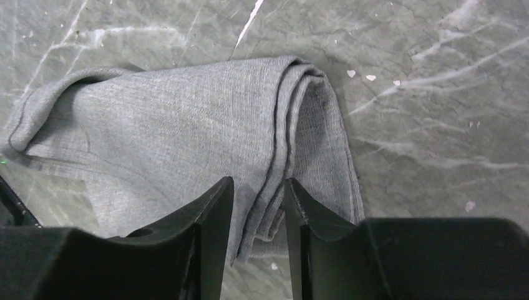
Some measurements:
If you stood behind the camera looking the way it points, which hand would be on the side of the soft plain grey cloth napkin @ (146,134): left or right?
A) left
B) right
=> A
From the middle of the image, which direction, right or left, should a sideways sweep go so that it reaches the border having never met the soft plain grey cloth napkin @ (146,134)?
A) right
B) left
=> A
